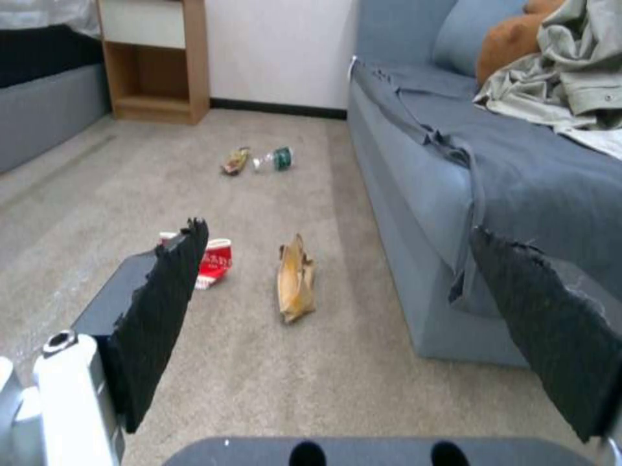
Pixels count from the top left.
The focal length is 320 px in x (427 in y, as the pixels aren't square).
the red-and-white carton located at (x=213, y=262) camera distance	28.4 in
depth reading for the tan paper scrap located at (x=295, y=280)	26.6 in
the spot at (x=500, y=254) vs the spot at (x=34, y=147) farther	the spot at (x=34, y=147)
